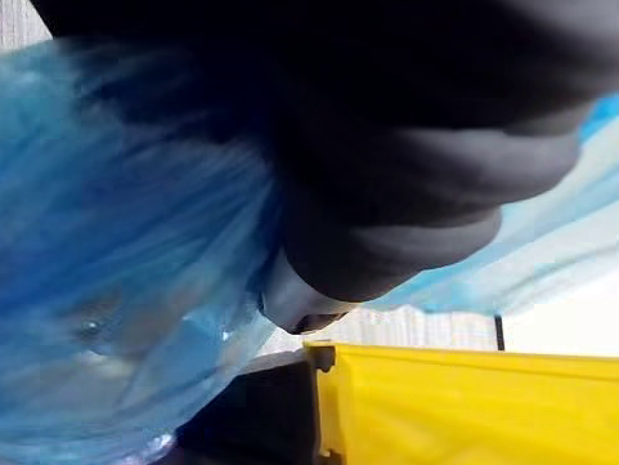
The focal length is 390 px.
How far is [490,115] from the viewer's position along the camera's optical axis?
0.076 m

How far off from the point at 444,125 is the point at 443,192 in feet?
0.058

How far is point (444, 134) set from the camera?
3.17 inches

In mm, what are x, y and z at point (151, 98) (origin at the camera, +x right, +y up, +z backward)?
(-46, 39, -114)

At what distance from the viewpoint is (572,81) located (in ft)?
0.223

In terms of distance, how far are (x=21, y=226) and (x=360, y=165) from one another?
106mm

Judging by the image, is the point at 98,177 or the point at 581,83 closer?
the point at 581,83

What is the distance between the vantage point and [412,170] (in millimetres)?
87

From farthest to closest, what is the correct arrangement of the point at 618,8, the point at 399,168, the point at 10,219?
1. the point at 10,219
2. the point at 399,168
3. the point at 618,8

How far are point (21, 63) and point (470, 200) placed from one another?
0.123 meters

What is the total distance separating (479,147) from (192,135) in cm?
8.0

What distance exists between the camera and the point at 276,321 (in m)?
0.117

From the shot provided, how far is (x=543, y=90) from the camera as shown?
7.0 cm

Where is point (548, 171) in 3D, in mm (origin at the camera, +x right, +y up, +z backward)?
(52, 13, -88)

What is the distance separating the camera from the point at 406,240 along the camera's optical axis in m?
0.100

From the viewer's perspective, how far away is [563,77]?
0.221 ft

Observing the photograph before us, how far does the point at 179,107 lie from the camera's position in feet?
0.380

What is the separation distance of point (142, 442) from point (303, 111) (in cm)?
14.7

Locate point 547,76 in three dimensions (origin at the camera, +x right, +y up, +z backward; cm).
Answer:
(3.9, 2.5, -6.7)

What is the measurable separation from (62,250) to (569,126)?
128mm

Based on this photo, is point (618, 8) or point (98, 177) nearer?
point (618, 8)

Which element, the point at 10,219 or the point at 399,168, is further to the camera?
the point at 10,219

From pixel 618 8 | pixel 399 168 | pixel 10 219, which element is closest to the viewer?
pixel 618 8
